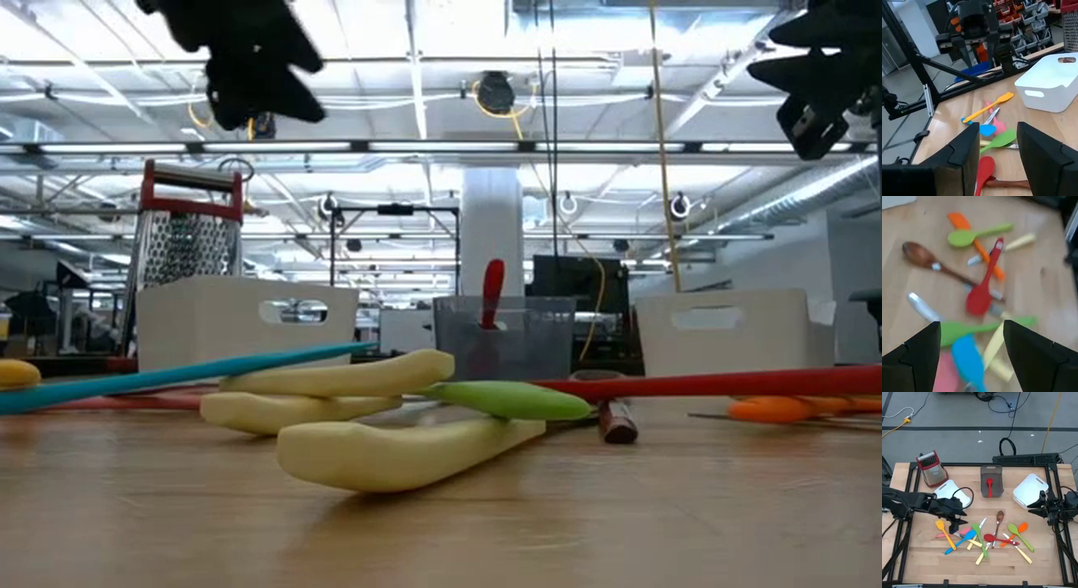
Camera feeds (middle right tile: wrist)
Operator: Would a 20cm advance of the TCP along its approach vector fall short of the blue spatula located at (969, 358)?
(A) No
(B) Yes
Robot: A
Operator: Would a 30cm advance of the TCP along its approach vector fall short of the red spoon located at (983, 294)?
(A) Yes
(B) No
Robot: B
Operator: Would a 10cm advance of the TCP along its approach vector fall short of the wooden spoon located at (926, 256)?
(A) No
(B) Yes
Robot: B
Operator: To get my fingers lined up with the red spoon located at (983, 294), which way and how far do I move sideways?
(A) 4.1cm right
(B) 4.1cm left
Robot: A
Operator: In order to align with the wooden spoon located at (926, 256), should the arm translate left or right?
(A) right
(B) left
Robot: B
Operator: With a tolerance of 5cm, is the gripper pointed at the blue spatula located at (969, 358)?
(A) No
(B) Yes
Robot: A
